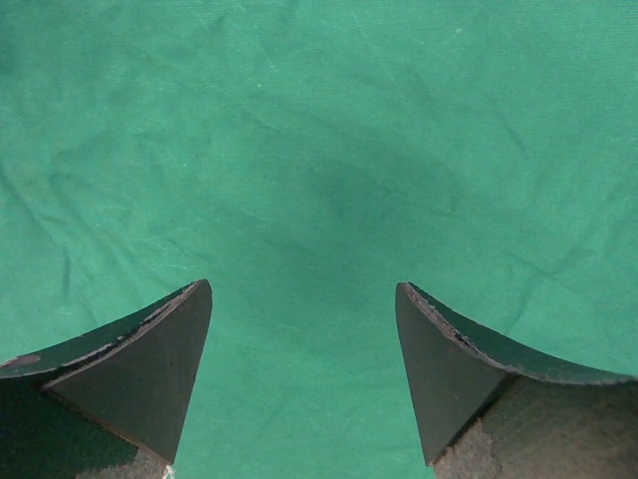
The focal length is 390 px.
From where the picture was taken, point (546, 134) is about two hundred forty-six millimetres away.
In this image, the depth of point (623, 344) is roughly two hundred seventy-eight millimetres.
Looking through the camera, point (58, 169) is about two hundred sixty millimetres away.
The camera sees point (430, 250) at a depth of two hundred sixty-six millimetres.
